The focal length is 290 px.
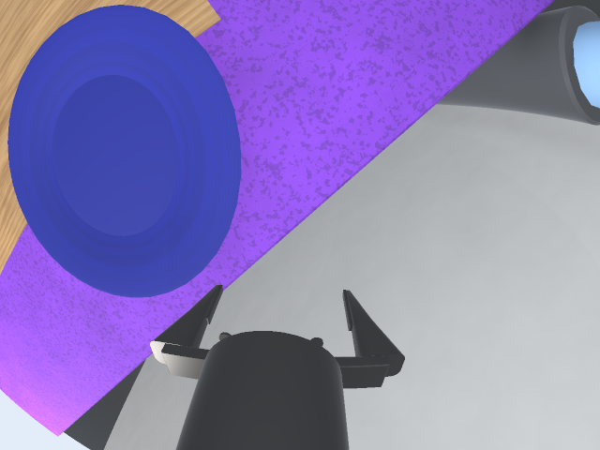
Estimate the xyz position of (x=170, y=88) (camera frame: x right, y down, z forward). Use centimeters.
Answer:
(-7.0, -7.3, 13.4)

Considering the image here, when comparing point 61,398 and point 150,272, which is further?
point 61,398

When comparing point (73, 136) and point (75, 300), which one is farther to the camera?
point (75, 300)

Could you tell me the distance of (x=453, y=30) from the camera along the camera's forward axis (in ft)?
0.414

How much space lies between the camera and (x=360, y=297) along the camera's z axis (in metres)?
0.296

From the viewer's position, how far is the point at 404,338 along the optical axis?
8.32 inches

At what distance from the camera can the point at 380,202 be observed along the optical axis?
421 mm

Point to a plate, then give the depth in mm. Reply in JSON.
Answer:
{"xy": [126, 151], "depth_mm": 151}

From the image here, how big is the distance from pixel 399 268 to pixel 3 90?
40.7 centimetres

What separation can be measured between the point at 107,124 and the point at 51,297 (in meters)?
0.198

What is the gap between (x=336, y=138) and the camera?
0.508 ft

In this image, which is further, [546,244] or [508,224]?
[508,224]

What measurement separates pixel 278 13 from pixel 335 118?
0.067 meters

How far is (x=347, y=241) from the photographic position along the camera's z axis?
41.2 centimetres

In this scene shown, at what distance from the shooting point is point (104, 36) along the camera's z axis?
114mm

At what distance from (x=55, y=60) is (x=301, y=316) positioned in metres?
0.361

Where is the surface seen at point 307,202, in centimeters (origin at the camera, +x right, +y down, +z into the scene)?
(0.5, -1.3, 17.0)

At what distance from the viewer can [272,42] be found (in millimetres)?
134
